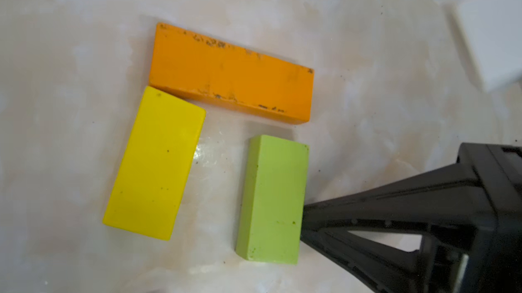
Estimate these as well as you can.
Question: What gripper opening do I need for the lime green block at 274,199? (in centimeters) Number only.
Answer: 3.3

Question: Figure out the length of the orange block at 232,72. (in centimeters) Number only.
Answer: 8.5

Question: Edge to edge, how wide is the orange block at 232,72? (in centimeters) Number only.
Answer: 3.0

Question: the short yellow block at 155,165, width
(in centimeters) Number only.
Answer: 2.9

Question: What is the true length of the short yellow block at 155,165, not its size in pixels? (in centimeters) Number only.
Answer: 5.9

